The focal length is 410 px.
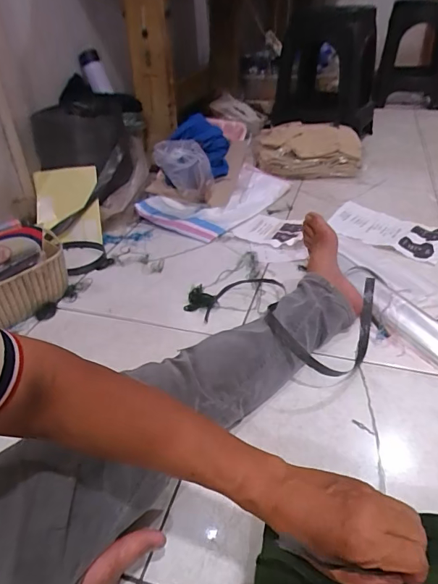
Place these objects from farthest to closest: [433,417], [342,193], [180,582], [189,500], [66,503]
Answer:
[342,193] > [433,417] > [189,500] > [180,582] > [66,503]

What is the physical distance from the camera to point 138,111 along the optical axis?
1.285m

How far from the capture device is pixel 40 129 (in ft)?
3.532

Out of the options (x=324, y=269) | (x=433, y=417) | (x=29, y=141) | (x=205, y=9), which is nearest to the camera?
(x=433, y=417)

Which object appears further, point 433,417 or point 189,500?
point 433,417

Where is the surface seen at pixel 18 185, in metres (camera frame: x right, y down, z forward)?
(-0.550, -0.292, 1.127)

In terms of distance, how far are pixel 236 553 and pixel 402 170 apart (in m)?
1.236

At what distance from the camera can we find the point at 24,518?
38.5 cm

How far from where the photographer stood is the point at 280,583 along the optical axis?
13.95 inches

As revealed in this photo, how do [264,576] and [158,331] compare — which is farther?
[158,331]

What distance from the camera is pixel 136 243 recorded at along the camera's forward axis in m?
1.084

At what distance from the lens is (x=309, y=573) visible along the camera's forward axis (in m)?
0.340

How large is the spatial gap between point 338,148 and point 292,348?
90.7 cm

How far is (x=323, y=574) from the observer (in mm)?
334

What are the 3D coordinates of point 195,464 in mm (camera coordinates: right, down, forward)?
(-20, 147, 350)

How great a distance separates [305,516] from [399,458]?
28.9 cm

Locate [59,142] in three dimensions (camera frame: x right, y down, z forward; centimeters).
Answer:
(-42.0, -39.1, 107.9)

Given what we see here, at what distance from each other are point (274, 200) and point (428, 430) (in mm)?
813

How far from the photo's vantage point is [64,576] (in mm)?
366

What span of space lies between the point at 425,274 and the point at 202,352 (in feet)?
1.793

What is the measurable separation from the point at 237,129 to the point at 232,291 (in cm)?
73.5

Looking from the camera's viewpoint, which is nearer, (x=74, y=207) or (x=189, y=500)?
(x=189, y=500)

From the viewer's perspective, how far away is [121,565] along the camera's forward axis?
1.343 ft
